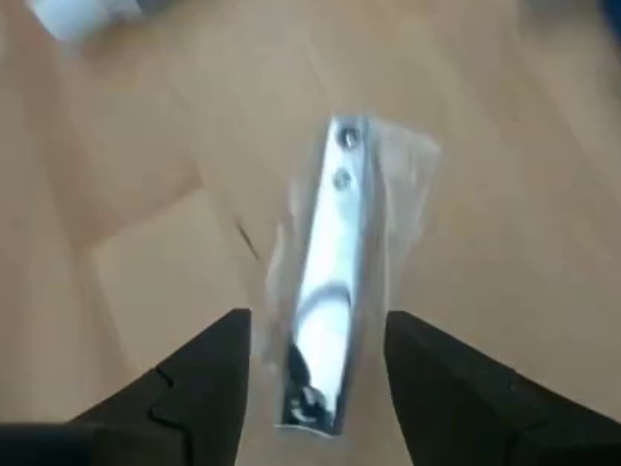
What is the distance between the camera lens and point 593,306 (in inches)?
4.56

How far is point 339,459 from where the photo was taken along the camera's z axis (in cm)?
12.0

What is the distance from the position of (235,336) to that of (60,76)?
11.6 centimetres

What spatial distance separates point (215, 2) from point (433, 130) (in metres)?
0.076

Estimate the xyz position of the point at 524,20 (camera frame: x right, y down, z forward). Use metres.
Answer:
(0.055, -0.055, 0.129)

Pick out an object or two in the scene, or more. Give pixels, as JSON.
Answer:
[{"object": "clear wrapper", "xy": [326, 294]}]

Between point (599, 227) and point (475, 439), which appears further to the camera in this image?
point (599, 227)

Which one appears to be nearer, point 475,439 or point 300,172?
point 475,439

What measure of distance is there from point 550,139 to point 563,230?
0.075 feet

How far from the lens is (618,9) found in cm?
12.3

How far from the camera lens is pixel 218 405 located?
72 mm

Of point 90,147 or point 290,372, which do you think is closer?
point 290,372

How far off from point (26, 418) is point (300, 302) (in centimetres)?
9.1

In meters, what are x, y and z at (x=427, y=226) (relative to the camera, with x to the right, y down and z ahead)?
(0.029, -0.002, 0.125)

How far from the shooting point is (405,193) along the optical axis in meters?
0.127

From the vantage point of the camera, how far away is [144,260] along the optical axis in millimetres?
137

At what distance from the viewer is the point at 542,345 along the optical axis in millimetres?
116

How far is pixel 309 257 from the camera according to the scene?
123 mm
